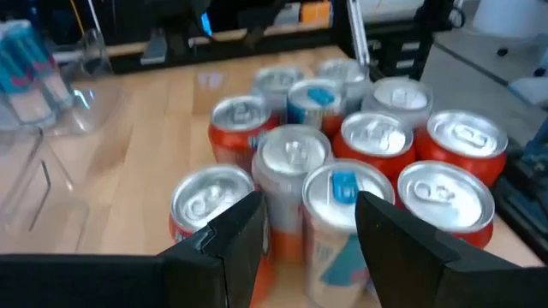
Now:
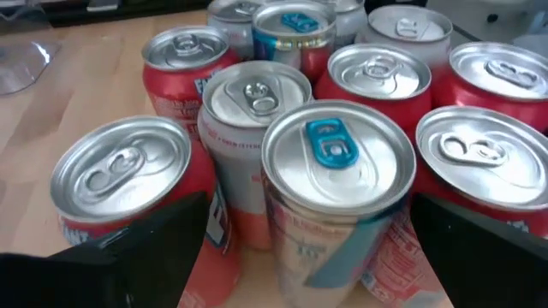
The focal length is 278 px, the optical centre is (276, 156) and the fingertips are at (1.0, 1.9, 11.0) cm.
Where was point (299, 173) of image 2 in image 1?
[325, 205]
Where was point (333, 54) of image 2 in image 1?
[345, 118]
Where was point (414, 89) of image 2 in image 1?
[401, 148]
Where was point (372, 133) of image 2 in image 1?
[369, 181]
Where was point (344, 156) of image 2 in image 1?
[352, 195]
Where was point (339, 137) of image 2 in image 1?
[351, 184]
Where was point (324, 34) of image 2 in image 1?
[339, 105]
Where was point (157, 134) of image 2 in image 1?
[230, 177]
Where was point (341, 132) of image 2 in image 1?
[352, 181]
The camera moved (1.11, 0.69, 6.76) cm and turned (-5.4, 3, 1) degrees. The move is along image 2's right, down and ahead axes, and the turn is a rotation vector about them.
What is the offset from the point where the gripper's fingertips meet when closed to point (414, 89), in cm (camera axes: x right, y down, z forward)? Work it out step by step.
In image 1: (401, 148)
Lens distortion: small
With the camera's turn undone = (401, 148) rotated by (5.4, -3, -1) degrees = (384, 120)
Parallax in y = 120 - 89 = 31 px
Pixels from centre = 120 - 156 = -36 px
Depth = (focal length · move down - pixels from centre · move ahead) / parallax = (278 · 0.69 - (-36) · 6.76) / 31 = (191.82 - (-243.36)) / 31 = 435.18 / 31 = 14.0 cm
Right of the camera = (x - centre x) · depth / focal length = (414 - 276) · 14.0 / 278 = 6.9 cm
Down from the camera = (y - centre y) · depth / focal length = (89 - 156) · 14.0 / 278 = -3.4 cm
Offset = (right, down, depth) - fingertips = (6.9, -3.4, 14.0) - (1.0, 1.9, 11.0) = (5.9, -5.3, 3.0) cm
Is that point where the fingertips would close? no
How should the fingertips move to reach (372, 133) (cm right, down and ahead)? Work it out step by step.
In image 1: (369, 181)
Lens distortion: small
With the camera's turn undone = (369, 181) rotated by (5.4, -3, -1) degrees = (353, 153)
Parallax in y = 153 - 133 = 20 px
Pixels from centre = 153 - 156 = -3 px
Depth = (focal length · move down - pixels from centre · move ahead) / parallax = (278 · 0.69 - (-3) · 6.76) / 20 = (191.82 - (-20.28)) / 20 = 212.1 / 20 = 10.6 cm
Right of the camera = (x - centre x) · depth / focal length = (372 - 276) · 10.6 / 278 = 3.7 cm
Down from the camera = (y - centre y) · depth / focal length = (133 - 156) · 10.6 / 278 = -0.9 cm
Offset = (right, down, depth) - fingertips = (3.7, -0.9, 10.6) - (1.0, 1.9, 11.0) = (2.7, -2.8, -0.4) cm
Is that point where the fingertips would close? no
